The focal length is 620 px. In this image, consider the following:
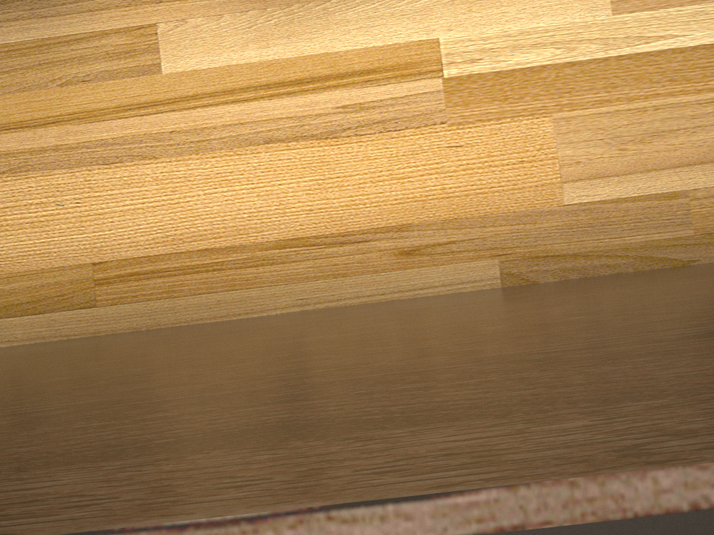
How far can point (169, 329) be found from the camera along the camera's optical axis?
47.1 inches

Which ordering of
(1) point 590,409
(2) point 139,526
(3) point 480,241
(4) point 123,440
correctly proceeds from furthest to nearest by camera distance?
(3) point 480,241, (4) point 123,440, (1) point 590,409, (2) point 139,526

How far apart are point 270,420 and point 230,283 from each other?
86cm

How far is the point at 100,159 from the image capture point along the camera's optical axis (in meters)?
1.27

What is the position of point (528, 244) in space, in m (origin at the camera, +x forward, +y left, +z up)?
(1.24, -0.35, -0.01)

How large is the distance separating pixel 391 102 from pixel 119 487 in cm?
103

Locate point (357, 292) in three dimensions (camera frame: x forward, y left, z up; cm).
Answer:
(125, 0, -10)

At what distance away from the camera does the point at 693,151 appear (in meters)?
1.24

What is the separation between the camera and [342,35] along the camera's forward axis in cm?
126

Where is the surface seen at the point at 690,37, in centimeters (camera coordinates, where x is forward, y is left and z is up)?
(124, -67, 41)

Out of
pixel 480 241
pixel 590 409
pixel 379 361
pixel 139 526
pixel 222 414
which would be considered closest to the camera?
pixel 139 526

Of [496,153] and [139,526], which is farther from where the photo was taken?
[496,153]

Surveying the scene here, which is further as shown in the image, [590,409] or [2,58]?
[2,58]

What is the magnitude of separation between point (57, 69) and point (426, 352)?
3.47 ft

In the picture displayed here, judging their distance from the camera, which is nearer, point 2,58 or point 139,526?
point 139,526

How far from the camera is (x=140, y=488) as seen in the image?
32 cm

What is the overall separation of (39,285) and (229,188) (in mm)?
440

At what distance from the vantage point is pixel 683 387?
1.26ft

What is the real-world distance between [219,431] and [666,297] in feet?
2.06

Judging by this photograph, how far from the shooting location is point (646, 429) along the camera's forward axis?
12.5 inches

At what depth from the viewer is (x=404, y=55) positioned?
1254mm

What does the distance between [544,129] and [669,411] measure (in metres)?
0.98

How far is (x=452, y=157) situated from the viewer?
1249 mm
